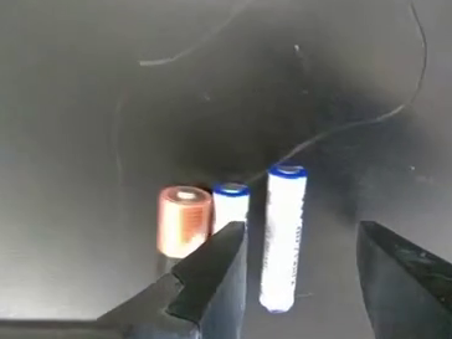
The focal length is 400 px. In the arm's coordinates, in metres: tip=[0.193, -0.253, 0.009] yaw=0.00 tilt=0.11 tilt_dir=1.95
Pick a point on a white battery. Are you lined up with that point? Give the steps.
White battery: at (281, 240)
Going straight down, the gripper lands at: (298, 234)
Gap right in the image ≈ -0.005 m
Gap up in the image ≈ -0.002 m
Image right, in the arm's axes = (cos(yaw), sin(yaw)) = (cos(0.00), sin(0.00)) = (1.000, 0.000)
Image up, in the arm's axes = (-sin(yaw), cos(yaw)) = (0.000, 1.000)
Move = gap right * image right + gap up * image up = -0.005 * (1.000, 0.000) + (-0.002) * (0.000, 1.000) = (-0.005, -0.002) m
Target = tip + move = (0.193, -0.253) + (-0.005, -0.002) = (0.188, -0.255) m
Length of the move = sqrt((-0.005)^2 + (-0.002)^2) = 0.005 m
Lined up (within 0.02 m)? 0.005 < 0.02, so yes
